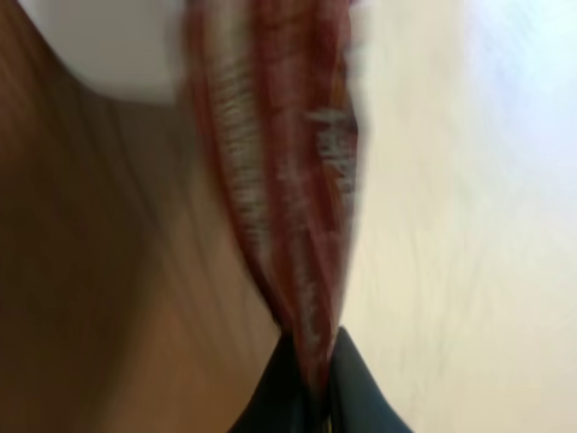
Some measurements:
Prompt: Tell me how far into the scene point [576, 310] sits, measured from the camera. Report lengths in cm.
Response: Approximately 28 cm.

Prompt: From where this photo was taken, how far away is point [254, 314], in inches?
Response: 15 in, roughly.

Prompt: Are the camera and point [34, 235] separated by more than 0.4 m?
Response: Nope.

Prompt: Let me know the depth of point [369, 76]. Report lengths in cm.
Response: Its depth is about 25 cm.

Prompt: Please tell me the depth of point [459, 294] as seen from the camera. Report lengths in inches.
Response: I'd say 13 in.

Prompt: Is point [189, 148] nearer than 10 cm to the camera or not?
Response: Nope.

